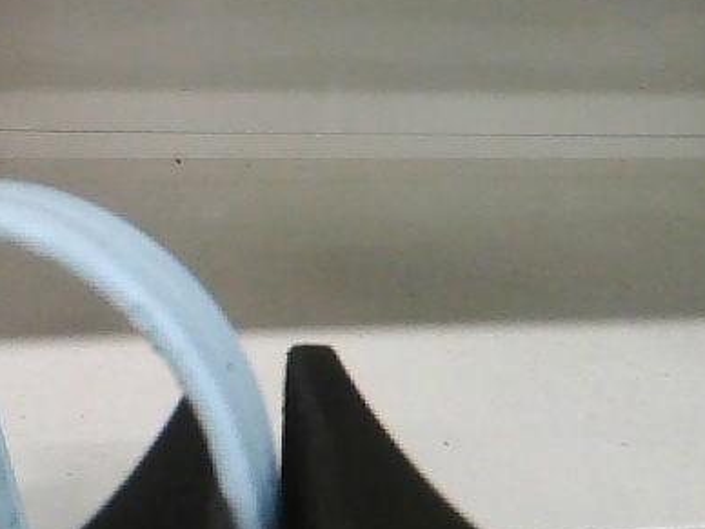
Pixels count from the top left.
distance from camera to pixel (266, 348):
448 millimeters
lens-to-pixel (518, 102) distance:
652 millimeters
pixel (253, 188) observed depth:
583 millimeters
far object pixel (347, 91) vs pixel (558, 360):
pixel (347, 91)
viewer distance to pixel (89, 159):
587 millimeters
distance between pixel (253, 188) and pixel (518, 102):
208 millimeters
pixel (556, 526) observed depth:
385 millimeters
